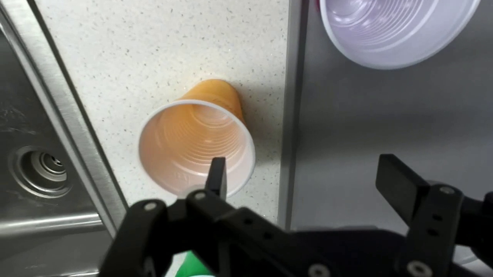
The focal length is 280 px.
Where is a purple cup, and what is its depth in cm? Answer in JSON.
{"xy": [396, 35], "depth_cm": 21.2}
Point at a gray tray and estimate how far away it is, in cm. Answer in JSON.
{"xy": [346, 123], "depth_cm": 32.7}
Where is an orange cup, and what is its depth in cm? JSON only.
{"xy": [192, 139], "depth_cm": 29.6}
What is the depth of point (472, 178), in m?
0.356
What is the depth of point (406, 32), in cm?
20.5
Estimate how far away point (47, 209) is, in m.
0.556
